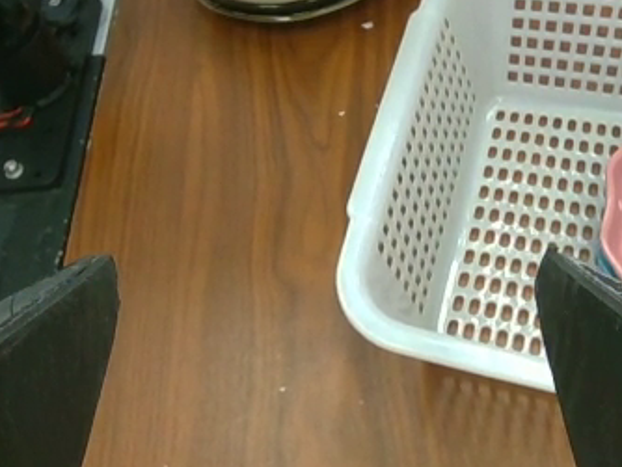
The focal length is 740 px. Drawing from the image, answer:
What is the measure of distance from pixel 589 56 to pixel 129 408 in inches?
14.13

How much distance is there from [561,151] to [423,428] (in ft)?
0.655

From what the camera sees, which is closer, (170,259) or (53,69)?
(170,259)

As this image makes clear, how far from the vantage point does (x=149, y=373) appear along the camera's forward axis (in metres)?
0.456

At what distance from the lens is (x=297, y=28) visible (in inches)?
22.66

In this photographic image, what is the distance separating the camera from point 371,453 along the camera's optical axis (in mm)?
409

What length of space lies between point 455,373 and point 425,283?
0.053 m

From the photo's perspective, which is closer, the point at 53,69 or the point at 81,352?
the point at 81,352

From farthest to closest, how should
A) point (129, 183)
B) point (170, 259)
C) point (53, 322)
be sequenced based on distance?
point (129, 183) → point (170, 259) → point (53, 322)

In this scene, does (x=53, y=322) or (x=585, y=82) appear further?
(x=585, y=82)

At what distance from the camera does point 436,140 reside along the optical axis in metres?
0.429

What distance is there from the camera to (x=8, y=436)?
103 mm

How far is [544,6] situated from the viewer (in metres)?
0.442

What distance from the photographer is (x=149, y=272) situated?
49.1 centimetres

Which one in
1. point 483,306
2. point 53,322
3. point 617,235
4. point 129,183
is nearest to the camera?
point 53,322

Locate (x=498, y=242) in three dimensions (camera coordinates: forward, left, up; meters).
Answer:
(0.448, -0.115, -0.005)

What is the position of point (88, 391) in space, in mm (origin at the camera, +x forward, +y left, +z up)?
(135, 40, -28)

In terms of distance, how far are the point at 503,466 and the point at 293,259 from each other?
176 millimetres

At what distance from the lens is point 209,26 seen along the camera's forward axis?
59.4cm

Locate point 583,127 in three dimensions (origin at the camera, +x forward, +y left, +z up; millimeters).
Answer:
(483, -183, 71)

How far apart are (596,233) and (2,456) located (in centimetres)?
40.3

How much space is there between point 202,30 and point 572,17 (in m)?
0.297

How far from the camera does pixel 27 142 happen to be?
0.553m
